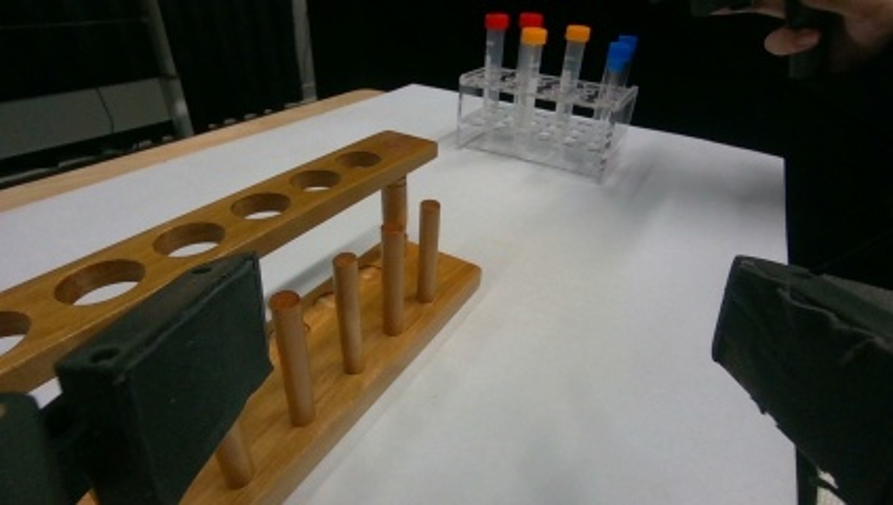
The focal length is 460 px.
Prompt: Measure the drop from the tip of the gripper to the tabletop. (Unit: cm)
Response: 10.2 cm

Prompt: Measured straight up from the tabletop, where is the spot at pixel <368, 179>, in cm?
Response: 8.4 cm

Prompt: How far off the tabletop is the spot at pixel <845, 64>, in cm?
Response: 11.4 cm

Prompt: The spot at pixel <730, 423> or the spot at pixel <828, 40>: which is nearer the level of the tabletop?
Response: the spot at pixel <730, 423>

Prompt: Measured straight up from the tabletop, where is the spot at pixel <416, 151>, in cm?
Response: 8.4 cm

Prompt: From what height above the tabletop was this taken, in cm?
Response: 16.9 cm

